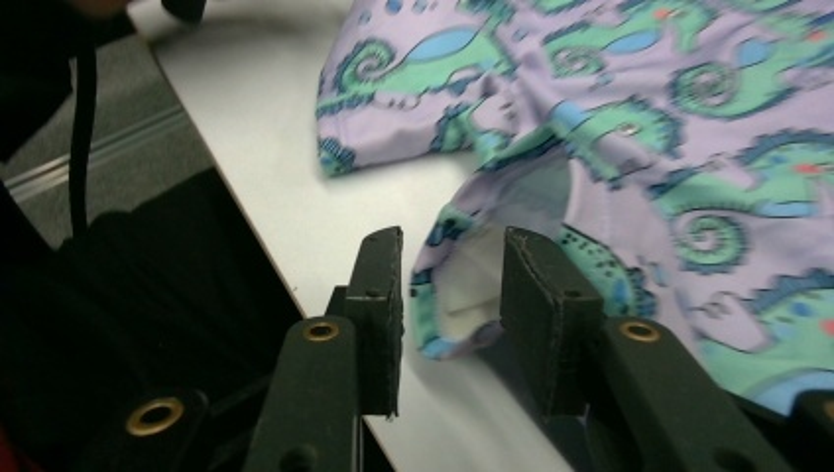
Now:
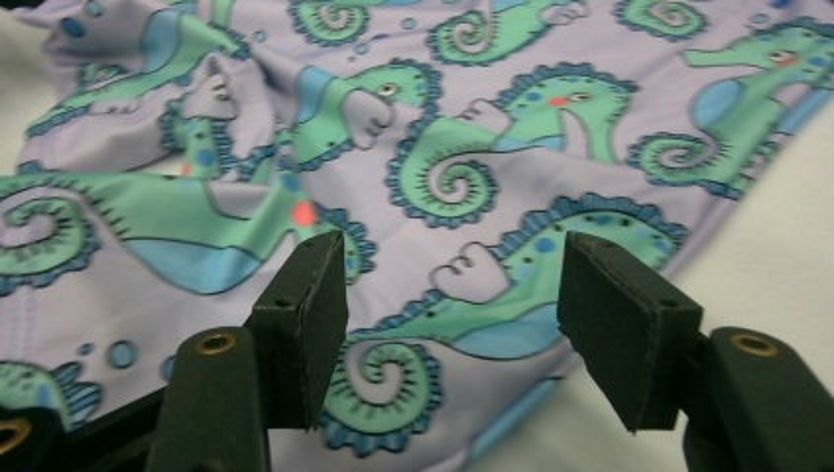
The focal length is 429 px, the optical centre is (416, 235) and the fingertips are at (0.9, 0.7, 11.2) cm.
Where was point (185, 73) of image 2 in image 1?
[458, 83]
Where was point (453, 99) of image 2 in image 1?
[694, 149]
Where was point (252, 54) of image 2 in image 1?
[519, 76]
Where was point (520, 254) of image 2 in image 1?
[776, 312]
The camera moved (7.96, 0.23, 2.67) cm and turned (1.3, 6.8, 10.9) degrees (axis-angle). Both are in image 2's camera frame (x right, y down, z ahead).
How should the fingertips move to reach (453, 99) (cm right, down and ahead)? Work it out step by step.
In image 1: (694, 149)
Lens distortion: small
With the camera's turn undone = (694, 149) rotated by (-1.3, -6.8, -10.9) degrees = (607, 121)
Disparity in x = 607 - 453 = 154 px
Pixels from centre = 607 - 416 = 191 px
Depth = (focal length * move right - pixels from centre * move ahead) / disparity = (429 * 7.96 - 191 * 2.67) / 154 = (3414.84 - 509.97) / 154 = 2904.87 / 154 = 18.9 cm
Right of the camera = (x - centre x) * depth / focal length = (453 - 416) * 18.9 / 429 = 1.6 cm
Down from the camera = (y - centre y) * depth / focal length = (99 - 235) * 18.9 / 429 = -6.0 cm
From the fingertips = (right, down, depth) - fingertips = (1.6, -6.0, 18.9) - (0.9, 0.7, 11.2) = (0.7, -6.7, 7.7) cm
Between the fingers? no
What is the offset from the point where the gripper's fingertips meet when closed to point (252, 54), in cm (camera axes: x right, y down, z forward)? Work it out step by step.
In image 1: (519, 76)
Lens distortion: small
With the camera's turn undone = (519, 76) rotated by (-1.3, -6.8, -10.9) degrees = (436, 78)
Disparity in x = 436 - 252 = 184 px
Pixels from centre = 436 - 416 = 20 px
Depth = (focal length * move right - pixels from centre * move ahead) / disparity = (429 * 7.96 - 20 * 2.67) / 184 = (3414.84 - 53.4) / 184 = 3361.44 / 184 = 18.3 cm
Right of the camera = (x - centre x) * depth / focal length = (252 - 416) * 18.3 / 429 = -7.0 cm
Down from the camera = (y - centre y) * depth / focal length = (54 - 235) * 18.3 / 429 = -7.7 cm
From the fingertips = (right, down, depth) - fingertips = (-7.0, -7.7, 18.3) - (0.9, 0.7, 11.2) = (-7.9, -8.4, 7.1) cm
Between the fingers? no
